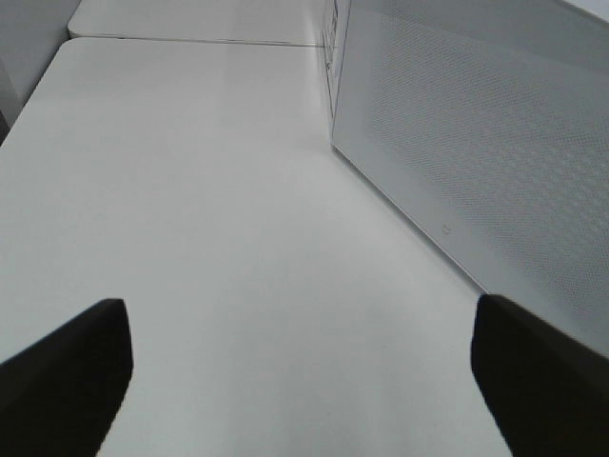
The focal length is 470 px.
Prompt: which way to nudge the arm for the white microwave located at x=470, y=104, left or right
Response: Going by the photo, right.

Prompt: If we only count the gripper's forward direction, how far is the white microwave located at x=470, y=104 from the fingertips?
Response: About 25.7 cm, forward only.

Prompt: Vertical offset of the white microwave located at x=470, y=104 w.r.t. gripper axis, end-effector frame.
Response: Offset is 1.9 cm up.

